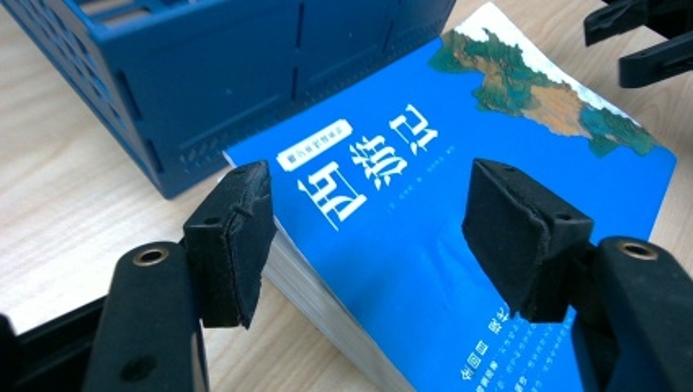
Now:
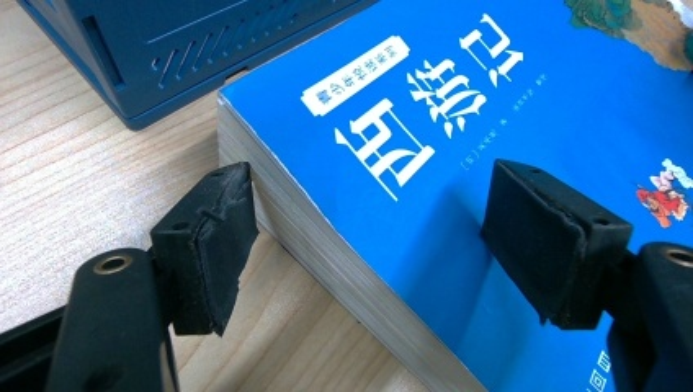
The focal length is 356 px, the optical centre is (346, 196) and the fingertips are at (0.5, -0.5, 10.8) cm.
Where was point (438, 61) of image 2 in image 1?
[373, 136]
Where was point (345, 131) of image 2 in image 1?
[305, 182]
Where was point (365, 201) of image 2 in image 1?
[316, 230]
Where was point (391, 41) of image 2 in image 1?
[339, 123]
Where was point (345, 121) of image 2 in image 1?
[305, 176]
